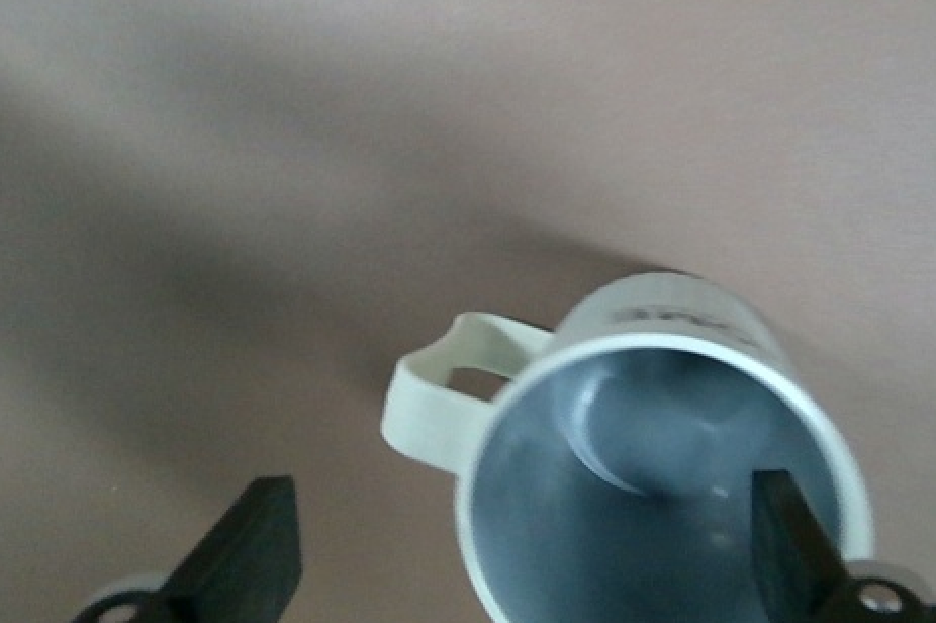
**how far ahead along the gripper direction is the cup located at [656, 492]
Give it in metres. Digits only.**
0.074

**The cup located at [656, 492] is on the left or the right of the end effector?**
right

